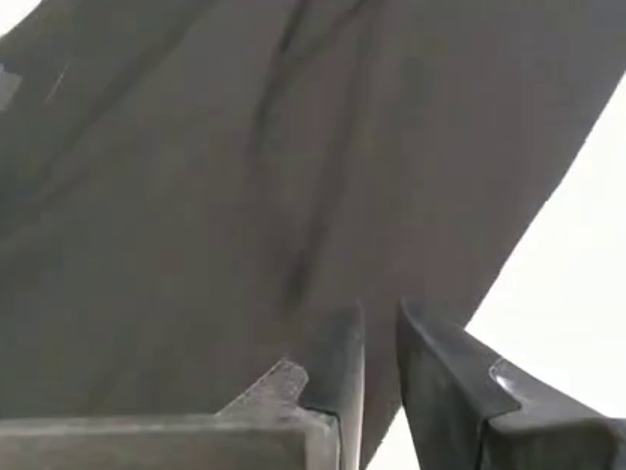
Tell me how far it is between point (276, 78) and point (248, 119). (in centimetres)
2.4 cm
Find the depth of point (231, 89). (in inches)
8.3 in
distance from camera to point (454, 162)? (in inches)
8.8 in
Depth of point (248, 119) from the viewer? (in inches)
8.3 in
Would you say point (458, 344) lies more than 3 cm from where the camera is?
yes
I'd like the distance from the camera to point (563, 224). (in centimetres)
23.1 cm
